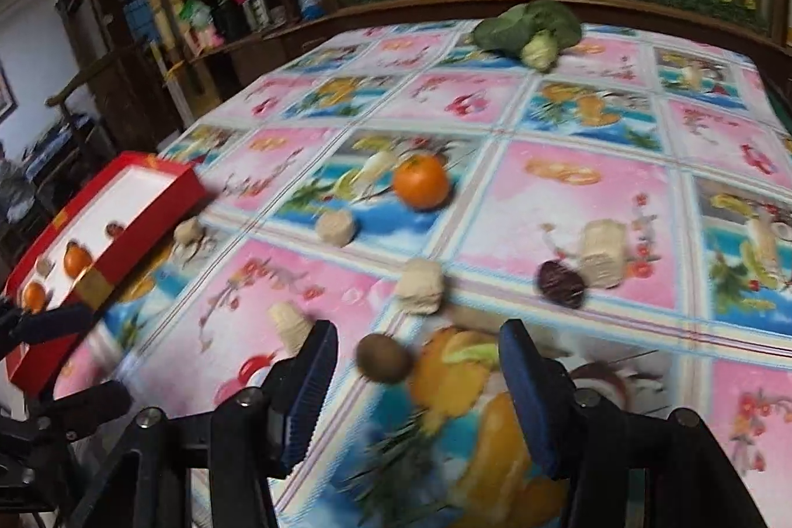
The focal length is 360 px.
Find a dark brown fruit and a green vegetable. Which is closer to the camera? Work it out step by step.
Dark brown fruit: pixel (382, 360), depth ≈ 13.8 cm
Green vegetable: pixel (541, 52), depth ≈ 34.9 cm
Compare the depths: 13.8 < 34.9
Closer to the camera: dark brown fruit
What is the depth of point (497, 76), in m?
0.374
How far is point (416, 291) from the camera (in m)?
0.157
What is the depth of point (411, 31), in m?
0.547
